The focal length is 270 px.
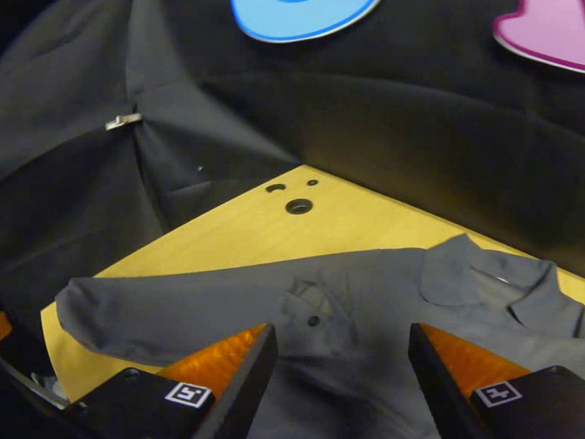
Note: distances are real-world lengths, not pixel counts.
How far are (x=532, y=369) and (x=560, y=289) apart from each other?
0.582 ft

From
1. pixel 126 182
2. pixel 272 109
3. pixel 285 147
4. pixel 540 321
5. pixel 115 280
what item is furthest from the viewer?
pixel 126 182

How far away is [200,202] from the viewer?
0.899m

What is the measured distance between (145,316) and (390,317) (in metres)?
0.355

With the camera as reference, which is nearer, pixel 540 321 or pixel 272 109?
pixel 540 321

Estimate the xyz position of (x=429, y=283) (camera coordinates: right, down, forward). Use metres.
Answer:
(0.179, 0.098, 0.310)

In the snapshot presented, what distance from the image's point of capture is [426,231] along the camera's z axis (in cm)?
41.0

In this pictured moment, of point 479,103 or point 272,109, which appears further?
point 272,109

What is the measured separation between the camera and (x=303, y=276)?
0.380 m

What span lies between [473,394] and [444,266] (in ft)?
1.006

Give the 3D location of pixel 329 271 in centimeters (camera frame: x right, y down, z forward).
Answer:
(5.2, 8.7, 37.9)

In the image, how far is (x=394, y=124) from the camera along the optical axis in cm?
33.5

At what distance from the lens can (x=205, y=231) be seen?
0.551 m

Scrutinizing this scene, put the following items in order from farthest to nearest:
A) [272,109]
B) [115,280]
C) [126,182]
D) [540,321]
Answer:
[126,182] → [272,109] → [115,280] → [540,321]

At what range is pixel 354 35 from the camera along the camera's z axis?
0.256 meters

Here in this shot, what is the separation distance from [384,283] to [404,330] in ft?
0.263

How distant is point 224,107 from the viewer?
650 mm

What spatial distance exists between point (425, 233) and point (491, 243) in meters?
0.119

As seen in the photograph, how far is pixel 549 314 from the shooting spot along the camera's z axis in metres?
0.210

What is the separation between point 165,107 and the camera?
27.42 inches

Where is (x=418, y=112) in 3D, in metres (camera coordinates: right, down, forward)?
(0.156, -0.159, 0.289)

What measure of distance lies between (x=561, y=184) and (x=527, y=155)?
0.209 ft
